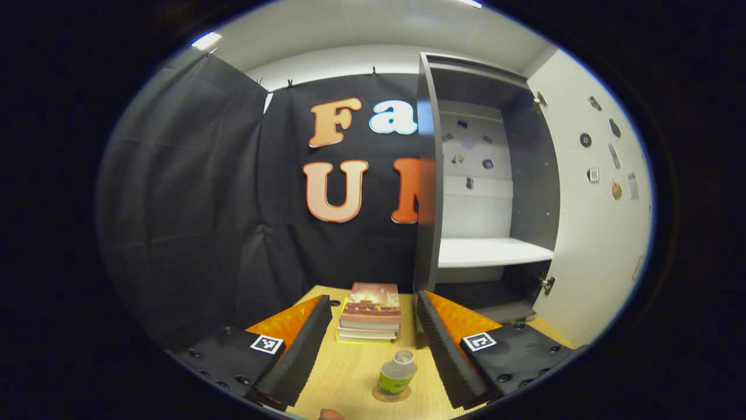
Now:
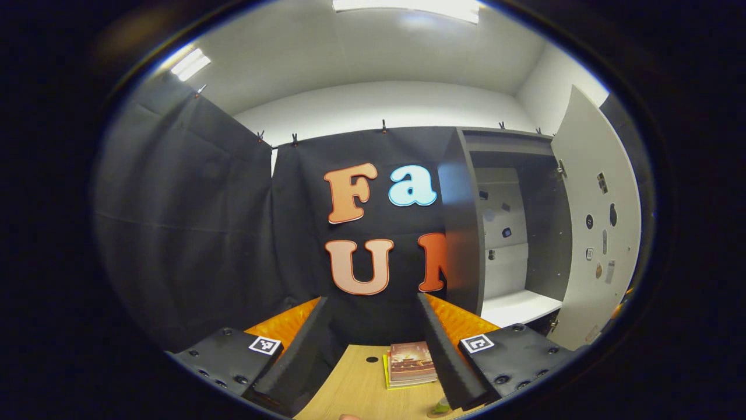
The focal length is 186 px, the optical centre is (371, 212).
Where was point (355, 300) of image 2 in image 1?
[326, 228]
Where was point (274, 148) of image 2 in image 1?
[270, 92]
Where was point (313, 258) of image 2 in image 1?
[291, 184]
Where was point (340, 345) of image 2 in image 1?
[308, 284]
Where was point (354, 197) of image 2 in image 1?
[336, 124]
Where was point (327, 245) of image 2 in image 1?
[305, 167]
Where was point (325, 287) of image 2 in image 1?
[298, 213]
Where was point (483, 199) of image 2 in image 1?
[462, 127]
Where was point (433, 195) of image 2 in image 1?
[414, 125]
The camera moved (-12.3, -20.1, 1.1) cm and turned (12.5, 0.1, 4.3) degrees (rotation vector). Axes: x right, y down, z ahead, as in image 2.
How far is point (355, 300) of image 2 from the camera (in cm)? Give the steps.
Same point in image 1: (326, 228)
Lens distortion: too large to triangulate
Depth by eye ~ 79.4 cm
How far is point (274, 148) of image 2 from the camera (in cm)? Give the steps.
Same point in image 1: (270, 92)
Lens distortion: too large to triangulate
Depth by eye ~ 98.7 cm
